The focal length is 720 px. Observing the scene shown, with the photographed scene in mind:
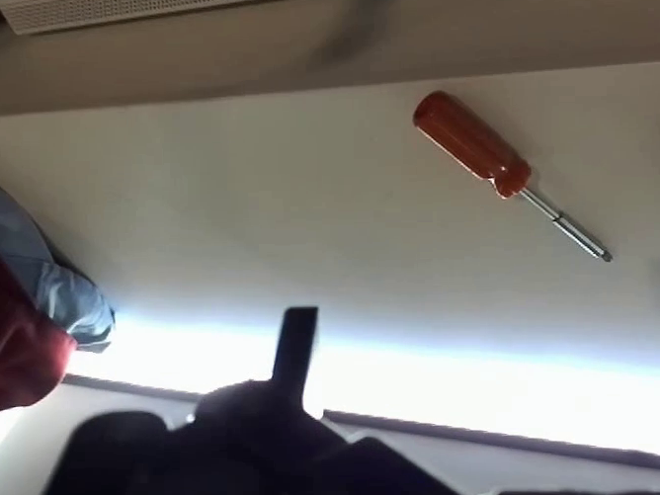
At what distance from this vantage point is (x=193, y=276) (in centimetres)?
74.4

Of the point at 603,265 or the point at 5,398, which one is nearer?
the point at 603,265

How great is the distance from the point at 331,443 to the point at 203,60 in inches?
21.61

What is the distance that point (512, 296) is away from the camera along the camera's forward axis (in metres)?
0.593

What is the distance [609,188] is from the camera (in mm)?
472

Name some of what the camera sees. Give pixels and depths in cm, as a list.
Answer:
- sill (248, 188): 60.7 cm
- screwdriver (505, 171): 47.3 cm

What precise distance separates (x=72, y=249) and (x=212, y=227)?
0.205 metres

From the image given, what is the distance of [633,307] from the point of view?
1.816 feet

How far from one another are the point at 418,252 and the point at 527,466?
335mm

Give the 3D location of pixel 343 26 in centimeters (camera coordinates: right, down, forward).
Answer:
(1.1, -17.4, 57.2)

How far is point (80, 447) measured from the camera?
0.106 m

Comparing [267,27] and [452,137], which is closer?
[452,137]

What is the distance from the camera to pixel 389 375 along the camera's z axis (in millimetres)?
760

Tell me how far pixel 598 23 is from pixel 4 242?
0.594 m

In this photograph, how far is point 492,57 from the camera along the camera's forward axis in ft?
1.502

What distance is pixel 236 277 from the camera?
0.718m

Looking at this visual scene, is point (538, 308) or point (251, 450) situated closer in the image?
point (251, 450)

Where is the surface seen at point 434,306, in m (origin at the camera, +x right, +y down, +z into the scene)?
(0.094, 0.053, 0.642)
